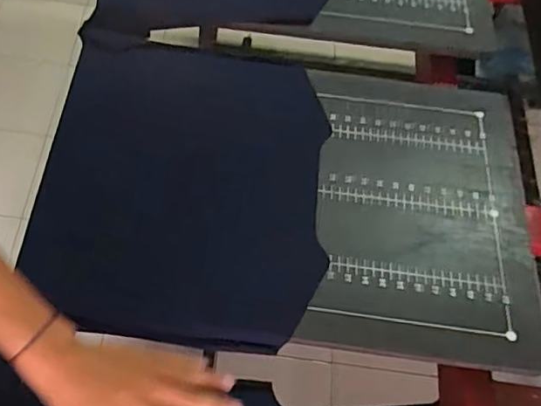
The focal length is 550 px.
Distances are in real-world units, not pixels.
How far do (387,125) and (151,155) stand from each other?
1.092ft

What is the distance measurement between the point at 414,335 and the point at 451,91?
1.274ft

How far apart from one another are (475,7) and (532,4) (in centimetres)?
9.8

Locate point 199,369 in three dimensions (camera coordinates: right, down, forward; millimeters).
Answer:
(-66, 157, 507)

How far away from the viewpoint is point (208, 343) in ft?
1.962

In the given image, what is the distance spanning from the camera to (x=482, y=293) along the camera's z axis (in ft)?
2.226

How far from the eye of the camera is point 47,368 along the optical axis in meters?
0.440

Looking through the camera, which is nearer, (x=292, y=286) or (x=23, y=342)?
(x=23, y=342)

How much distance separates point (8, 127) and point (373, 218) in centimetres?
156.9

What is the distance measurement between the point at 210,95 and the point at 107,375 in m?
0.430

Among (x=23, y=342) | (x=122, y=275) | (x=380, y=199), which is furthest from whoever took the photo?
(x=380, y=199)

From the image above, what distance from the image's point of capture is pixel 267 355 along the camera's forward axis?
2.032ft

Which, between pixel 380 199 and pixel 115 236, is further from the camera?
pixel 380 199

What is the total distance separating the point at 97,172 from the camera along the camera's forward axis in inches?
25.04

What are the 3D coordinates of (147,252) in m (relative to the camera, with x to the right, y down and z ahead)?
(-0.141, 0.056, 0.617)

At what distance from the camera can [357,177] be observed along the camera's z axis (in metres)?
0.741

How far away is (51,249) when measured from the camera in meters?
0.576

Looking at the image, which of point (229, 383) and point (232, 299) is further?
point (232, 299)

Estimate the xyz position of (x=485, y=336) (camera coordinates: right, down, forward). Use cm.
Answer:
(23.7, 15.1, 65.4)

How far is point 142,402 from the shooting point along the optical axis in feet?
1.497

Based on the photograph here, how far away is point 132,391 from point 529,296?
47.5 cm

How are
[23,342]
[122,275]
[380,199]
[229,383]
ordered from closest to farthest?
[23,342] < [229,383] < [122,275] < [380,199]

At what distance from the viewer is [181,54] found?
824mm
